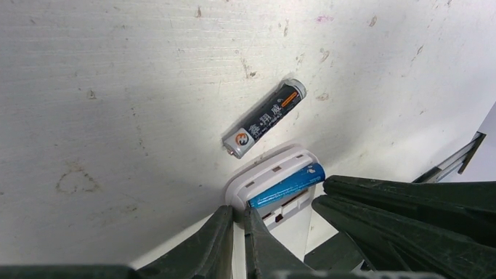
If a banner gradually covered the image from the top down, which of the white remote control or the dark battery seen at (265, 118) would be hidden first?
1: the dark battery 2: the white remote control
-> 1
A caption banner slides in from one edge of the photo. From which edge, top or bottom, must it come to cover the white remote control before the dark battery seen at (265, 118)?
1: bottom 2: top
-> 1
